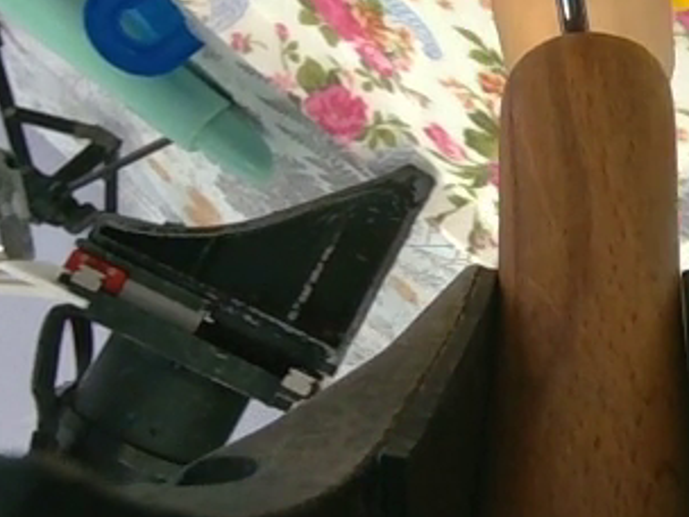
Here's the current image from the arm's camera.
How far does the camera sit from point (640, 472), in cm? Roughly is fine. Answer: 10 centimeters
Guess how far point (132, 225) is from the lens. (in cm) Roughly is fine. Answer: 38 centimeters
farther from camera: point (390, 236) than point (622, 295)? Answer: yes
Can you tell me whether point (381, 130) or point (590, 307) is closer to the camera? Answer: point (590, 307)
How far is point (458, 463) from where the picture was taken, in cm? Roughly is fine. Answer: 11 centimeters
